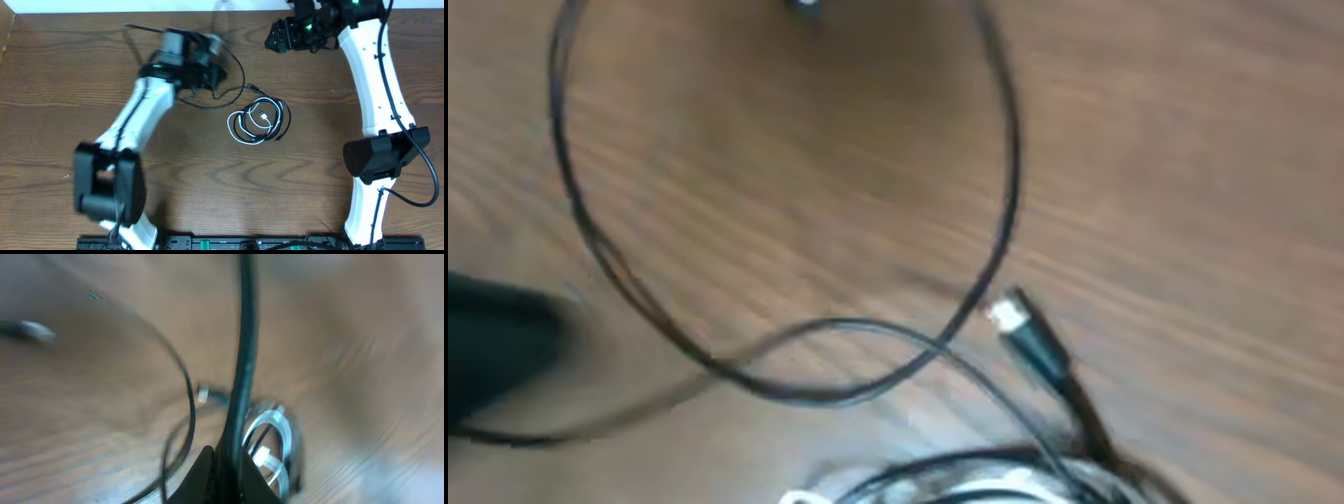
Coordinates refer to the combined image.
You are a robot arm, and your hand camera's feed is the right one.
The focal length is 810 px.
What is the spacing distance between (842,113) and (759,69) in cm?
5.1

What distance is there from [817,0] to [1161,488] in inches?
10.29

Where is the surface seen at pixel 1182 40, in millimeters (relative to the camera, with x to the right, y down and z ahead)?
(111, -80, 319)

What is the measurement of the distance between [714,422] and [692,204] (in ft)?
0.36

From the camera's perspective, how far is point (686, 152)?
0.41 meters

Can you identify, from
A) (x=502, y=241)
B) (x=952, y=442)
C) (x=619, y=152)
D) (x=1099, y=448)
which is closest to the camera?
(x=1099, y=448)

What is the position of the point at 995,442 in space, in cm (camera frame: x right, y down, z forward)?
(4.2, 8.1, 33.8)

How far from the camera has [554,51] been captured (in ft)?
1.48

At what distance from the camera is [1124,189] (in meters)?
0.32

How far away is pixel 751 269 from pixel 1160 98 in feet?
0.65

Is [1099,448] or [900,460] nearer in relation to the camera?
[1099,448]

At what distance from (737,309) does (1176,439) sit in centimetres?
21.0

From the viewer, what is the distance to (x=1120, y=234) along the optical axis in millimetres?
323

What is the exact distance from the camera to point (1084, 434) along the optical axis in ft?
1.06

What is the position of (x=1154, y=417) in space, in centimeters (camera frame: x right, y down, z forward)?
(10.2, 6.5, 31.3)

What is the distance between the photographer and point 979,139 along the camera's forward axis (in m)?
0.35

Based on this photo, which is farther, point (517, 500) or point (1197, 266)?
point (517, 500)

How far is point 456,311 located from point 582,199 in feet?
0.78

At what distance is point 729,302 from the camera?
396 mm

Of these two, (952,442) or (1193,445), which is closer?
(1193,445)

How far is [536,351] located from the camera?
0.718 ft

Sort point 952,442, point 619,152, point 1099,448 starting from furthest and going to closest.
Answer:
point 619,152 > point 952,442 > point 1099,448

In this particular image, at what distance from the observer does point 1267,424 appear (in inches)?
11.67
